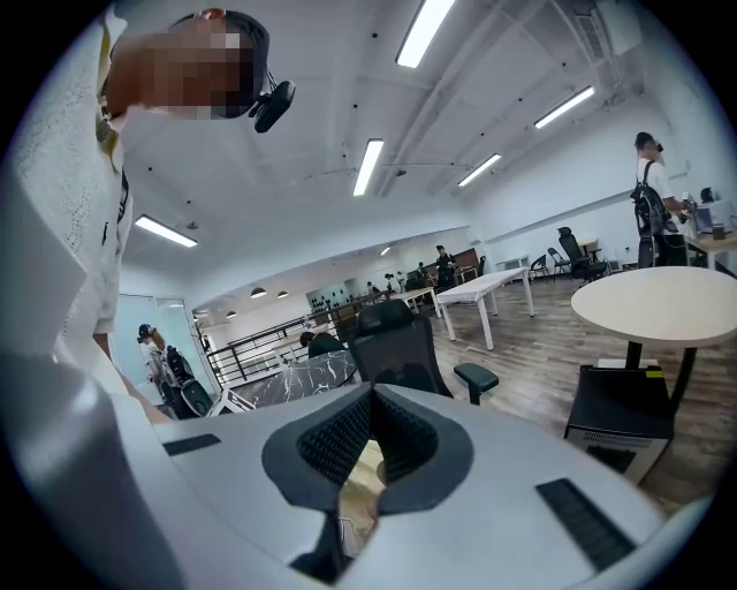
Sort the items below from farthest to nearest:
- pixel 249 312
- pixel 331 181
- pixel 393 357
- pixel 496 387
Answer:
1. pixel 249 312
2. pixel 331 181
3. pixel 496 387
4. pixel 393 357

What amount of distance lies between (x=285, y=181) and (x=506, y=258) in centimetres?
680.7

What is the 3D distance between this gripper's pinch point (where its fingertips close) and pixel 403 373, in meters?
0.981

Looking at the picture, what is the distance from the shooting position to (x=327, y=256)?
4248 millimetres

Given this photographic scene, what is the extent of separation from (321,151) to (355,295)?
4535 mm

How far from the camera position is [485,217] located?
197.03 inches

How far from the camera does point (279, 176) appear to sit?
9.562 ft

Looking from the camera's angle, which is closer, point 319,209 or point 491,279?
point 491,279

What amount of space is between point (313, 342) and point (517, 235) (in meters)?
6.276

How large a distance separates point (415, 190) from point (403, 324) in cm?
521.2

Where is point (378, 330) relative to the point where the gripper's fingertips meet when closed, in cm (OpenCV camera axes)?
(5.2, 16.9, 101.5)

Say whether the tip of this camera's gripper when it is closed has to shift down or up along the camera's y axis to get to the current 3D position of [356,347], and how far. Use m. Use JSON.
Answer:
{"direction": "down", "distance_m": 0.287}

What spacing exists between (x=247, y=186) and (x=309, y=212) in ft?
5.409

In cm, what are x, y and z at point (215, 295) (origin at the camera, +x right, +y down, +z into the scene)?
(-389.9, -2.3, 346.3)

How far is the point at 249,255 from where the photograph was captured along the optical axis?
3.712 metres

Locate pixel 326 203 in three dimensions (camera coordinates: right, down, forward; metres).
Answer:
(-1.196, -2.481, 4.194)

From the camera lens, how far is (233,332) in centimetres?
593.9

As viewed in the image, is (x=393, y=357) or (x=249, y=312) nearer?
(x=393, y=357)

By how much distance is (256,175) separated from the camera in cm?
261.0

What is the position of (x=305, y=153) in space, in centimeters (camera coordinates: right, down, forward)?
(-124.2, -270.1, 259.7)

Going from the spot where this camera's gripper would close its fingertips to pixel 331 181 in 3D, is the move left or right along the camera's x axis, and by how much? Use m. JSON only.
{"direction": "left", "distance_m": 0.950}

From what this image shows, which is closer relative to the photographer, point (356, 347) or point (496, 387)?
point (356, 347)

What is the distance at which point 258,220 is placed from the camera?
3.711 m

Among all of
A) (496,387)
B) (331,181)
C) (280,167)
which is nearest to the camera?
(496,387)

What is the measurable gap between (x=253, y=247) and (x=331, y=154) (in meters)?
2.807

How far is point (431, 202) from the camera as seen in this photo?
16.591 ft

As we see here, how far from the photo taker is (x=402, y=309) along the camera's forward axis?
1.085m
